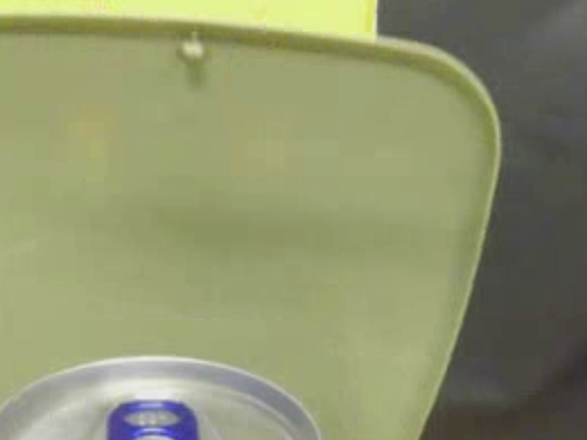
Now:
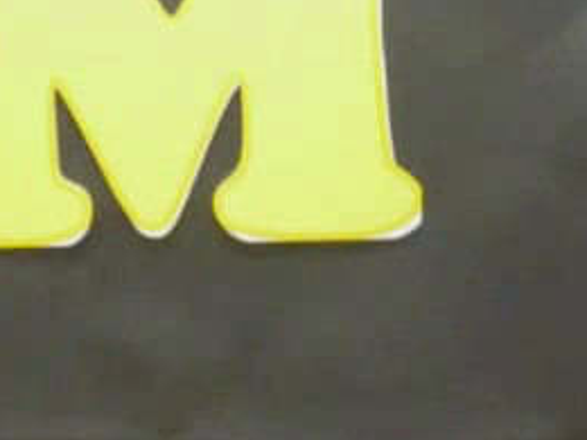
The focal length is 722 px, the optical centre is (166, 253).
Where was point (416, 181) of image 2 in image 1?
hidden
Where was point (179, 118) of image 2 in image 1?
hidden
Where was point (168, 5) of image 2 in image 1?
out of view
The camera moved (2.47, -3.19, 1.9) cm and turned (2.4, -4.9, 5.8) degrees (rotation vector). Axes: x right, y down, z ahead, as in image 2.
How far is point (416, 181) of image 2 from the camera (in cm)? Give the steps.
In image 1: hidden, so can't triangulate
Depth: about 46.9 cm
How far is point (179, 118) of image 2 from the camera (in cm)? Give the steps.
In image 1: hidden, so can't triangulate
Depth: about 48.4 cm
